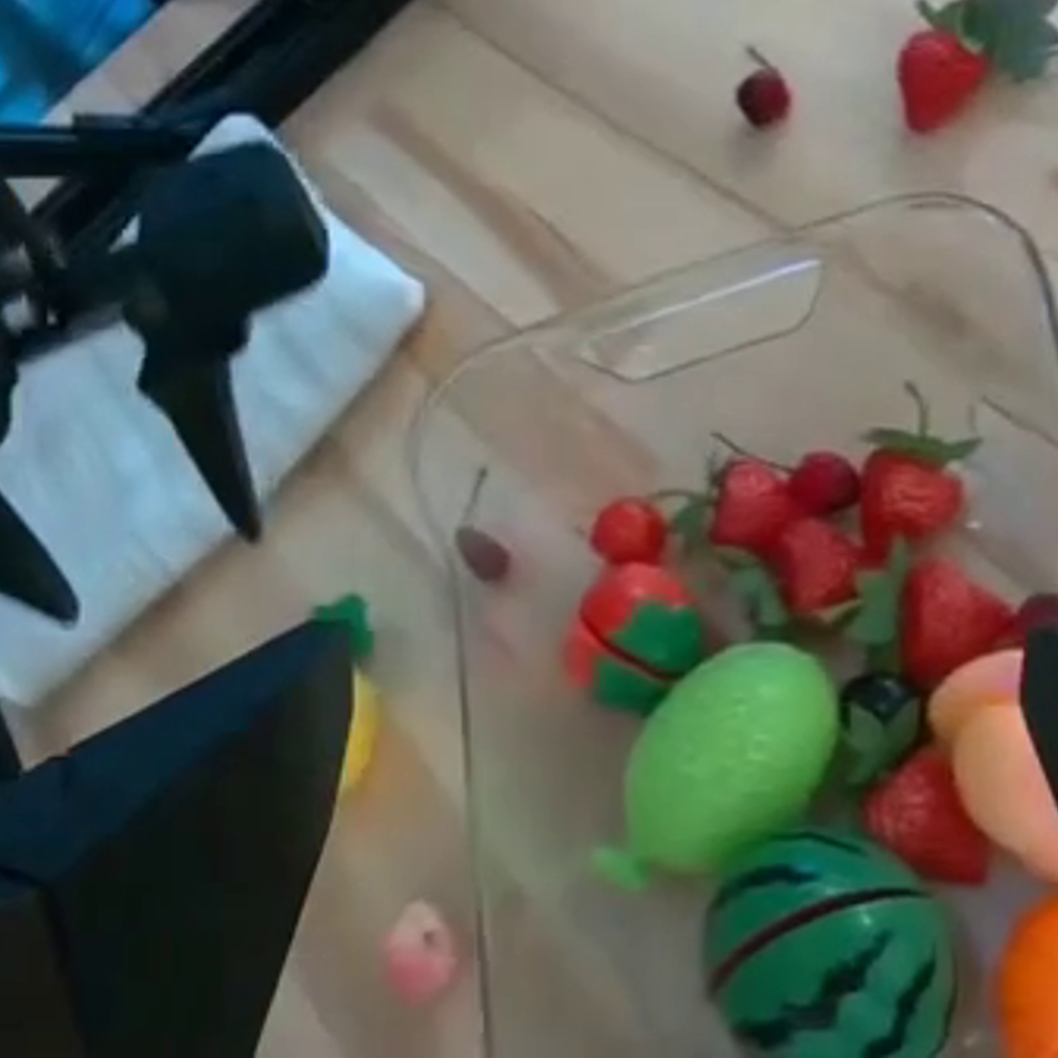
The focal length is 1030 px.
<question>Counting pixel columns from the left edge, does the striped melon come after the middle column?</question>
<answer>yes</answer>
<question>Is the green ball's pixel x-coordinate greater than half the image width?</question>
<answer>yes</answer>
